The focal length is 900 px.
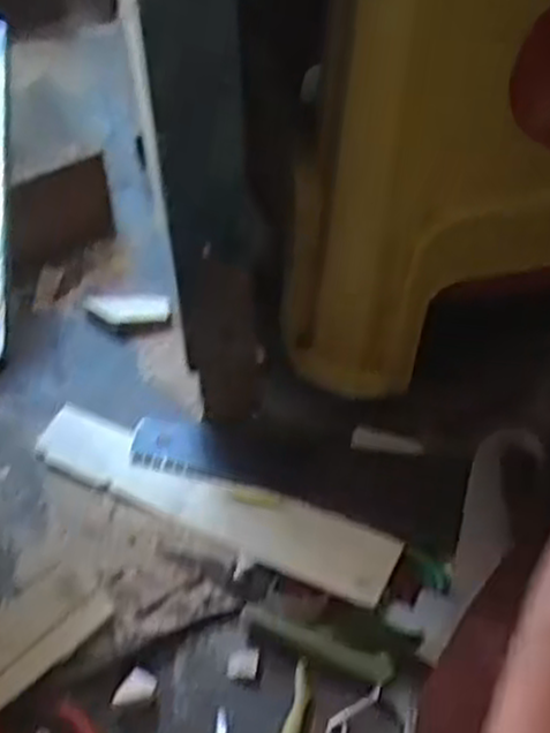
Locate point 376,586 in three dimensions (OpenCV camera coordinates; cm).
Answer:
(6.4, 13.9, 58.9)

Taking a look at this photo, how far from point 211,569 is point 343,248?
0.237 meters

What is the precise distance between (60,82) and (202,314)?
50.2cm

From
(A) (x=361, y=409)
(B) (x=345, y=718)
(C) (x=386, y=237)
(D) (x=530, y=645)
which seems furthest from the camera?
(A) (x=361, y=409)

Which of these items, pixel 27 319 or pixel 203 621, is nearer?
pixel 203 621

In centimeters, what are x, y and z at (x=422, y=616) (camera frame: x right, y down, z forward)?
(9.2, 15.7, 58.7)

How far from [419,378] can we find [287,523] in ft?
0.488

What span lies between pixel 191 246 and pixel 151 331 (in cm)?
19.0

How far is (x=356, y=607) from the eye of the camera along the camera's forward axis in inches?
22.92

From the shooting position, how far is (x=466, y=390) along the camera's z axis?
0.687m

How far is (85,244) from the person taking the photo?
80.8 cm

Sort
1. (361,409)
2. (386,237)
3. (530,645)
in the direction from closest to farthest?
1. (530,645)
2. (386,237)
3. (361,409)

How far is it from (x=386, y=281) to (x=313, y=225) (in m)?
0.066

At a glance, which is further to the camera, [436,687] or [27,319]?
[27,319]

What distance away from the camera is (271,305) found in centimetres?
67.0

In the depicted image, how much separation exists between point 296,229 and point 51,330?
0.793 feet

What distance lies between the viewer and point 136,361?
730 millimetres

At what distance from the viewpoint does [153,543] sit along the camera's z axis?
0.611 meters

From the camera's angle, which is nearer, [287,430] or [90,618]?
[90,618]

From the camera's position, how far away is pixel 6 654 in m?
0.560

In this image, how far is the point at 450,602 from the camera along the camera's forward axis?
0.594 meters

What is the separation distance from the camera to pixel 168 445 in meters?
0.659

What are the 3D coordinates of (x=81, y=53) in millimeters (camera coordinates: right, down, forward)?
(-227, -367, 1029)
